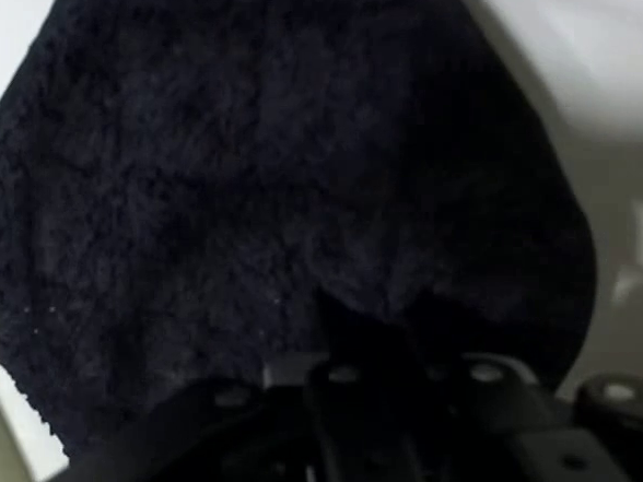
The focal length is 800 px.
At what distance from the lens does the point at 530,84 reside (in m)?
0.232

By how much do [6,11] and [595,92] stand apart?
165 mm

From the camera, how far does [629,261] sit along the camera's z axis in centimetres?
26.5

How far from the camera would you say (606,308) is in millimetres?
275

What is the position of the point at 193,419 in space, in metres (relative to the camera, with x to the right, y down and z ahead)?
(-0.018, 0.025, 0.113)

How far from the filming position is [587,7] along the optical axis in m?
0.220

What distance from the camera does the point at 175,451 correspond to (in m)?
0.105

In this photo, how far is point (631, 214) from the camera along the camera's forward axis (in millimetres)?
256

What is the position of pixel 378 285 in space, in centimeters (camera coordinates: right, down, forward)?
(1.2, 0.9, 17.2)

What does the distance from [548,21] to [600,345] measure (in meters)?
0.117

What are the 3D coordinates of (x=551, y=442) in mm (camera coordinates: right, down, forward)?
(29, 26, 106)

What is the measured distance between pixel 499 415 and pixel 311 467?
0.028 metres

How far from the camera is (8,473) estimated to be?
0.319 meters

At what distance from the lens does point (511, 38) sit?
8.80 inches

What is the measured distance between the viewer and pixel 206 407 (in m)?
0.116

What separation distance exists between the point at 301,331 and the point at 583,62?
0.113m
